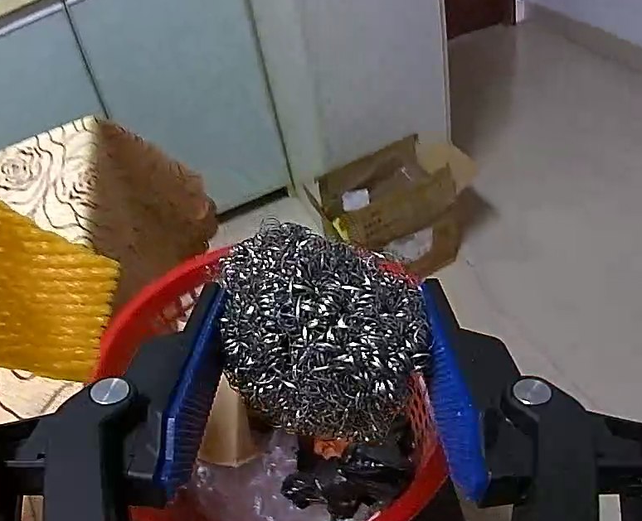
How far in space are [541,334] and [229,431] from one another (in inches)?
34.46

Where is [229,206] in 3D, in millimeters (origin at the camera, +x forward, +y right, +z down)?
(1352, -246, -142)

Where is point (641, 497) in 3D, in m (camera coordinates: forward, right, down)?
(0.066, 0.052, 0.042)

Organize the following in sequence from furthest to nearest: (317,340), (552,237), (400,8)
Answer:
(552,237) → (400,8) → (317,340)

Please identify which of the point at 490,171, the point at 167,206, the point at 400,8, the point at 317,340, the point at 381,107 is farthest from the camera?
the point at 490,171

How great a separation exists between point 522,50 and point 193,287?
196.2 centimetres

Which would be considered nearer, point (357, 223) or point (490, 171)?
point (357, 223)

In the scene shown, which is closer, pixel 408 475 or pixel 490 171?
pixel 408 475

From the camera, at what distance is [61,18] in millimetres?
853

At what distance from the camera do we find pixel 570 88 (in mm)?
1591

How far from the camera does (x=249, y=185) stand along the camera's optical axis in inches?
52.47

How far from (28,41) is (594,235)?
4.466 ft

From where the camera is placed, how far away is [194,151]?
119.2 cm

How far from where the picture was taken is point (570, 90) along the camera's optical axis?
157.2 cm

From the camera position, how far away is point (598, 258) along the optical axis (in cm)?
108.7

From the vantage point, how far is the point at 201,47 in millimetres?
1027

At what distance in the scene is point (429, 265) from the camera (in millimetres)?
1128

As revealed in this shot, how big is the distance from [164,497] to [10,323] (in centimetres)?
13.2

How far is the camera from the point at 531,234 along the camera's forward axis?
1.175 meters

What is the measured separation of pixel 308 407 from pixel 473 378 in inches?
1.37

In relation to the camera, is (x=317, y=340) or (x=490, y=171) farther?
(x=490, y=171)

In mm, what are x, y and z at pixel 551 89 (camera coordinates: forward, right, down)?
(1605, 822, -581)

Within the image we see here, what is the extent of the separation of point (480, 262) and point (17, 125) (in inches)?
43.03
